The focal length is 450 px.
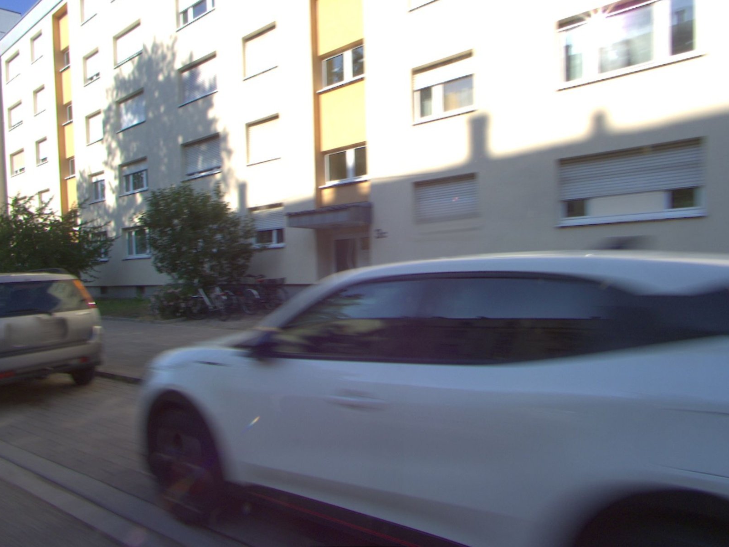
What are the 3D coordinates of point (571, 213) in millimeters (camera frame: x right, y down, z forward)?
(4592, -1288, 9976)

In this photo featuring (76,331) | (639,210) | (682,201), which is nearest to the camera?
(76,331)

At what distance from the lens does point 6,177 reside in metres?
29.0

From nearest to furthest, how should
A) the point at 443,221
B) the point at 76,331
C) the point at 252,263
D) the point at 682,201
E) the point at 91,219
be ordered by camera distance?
the point at 76,331 < the point at 682,201 < the point at 443,221 < the point at 252,263 < the point at 91,219

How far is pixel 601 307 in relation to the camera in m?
1.60

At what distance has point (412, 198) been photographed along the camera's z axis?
1158 cm

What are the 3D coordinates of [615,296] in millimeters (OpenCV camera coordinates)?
(903, 79, 1614)

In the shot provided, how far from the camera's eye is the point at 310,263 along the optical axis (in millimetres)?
13693

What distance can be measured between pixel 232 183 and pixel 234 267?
324 centimetres

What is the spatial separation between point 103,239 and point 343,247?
46.7 feet

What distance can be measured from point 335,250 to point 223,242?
344 cm

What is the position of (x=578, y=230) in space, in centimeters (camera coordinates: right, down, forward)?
(442, -84, 929)

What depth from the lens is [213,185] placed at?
16.4 m

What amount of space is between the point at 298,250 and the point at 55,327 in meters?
8.77

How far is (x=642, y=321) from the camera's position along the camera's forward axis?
1.56 meters

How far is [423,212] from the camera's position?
11603 millimetres

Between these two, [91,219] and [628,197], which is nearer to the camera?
[628,197]

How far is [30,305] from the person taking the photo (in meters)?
5.71

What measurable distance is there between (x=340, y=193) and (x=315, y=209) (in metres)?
0.90

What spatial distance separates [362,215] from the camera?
11.9 m

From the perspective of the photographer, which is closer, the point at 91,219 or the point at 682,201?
the point at 682,201

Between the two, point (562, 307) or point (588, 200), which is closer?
point (562, 307)

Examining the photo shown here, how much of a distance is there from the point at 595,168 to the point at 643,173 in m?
0.86
